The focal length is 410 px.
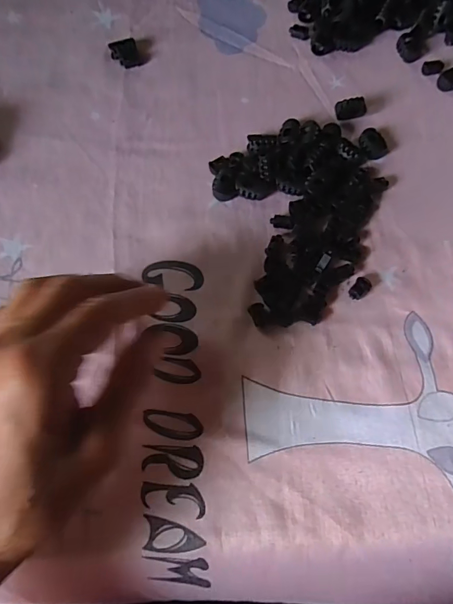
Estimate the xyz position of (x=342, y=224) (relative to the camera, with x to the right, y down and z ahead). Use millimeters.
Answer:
(79, -53, 278)

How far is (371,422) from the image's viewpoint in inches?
9.49

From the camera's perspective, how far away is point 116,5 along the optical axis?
35.3 centimetres

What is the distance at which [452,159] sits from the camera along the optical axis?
11.84 inches

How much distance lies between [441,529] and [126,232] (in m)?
0.263

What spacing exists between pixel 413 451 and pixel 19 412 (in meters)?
0.208

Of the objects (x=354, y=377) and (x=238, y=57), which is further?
(x=238, y=57)

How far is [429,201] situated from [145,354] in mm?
228

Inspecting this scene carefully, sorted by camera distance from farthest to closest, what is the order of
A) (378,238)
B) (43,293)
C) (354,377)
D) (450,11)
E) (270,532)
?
(450,11) → (378,238) → (354,377) → (270,532) → (43,293)

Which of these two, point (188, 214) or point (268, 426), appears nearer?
point (268, 426)

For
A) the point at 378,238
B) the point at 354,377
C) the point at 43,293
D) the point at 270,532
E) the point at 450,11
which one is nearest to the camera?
the point at 43,293

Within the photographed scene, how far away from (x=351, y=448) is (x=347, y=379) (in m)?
0.040

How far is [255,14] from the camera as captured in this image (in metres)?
0.346

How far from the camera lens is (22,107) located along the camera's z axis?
1.044 feet

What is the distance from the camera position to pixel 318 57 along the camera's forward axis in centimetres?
33.1

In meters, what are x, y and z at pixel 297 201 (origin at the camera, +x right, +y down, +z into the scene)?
(0.050, -0.070, 0.284)

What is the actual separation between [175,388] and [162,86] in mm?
239

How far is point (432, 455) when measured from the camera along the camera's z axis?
9.20 inches

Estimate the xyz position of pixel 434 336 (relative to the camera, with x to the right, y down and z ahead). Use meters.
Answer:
(0.132, 0.022, 0.258)

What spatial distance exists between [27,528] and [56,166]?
0.789 ft

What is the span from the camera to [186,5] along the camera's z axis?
35.1cm

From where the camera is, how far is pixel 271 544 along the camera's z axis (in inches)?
8.73

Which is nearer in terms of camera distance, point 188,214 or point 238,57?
point 188,214
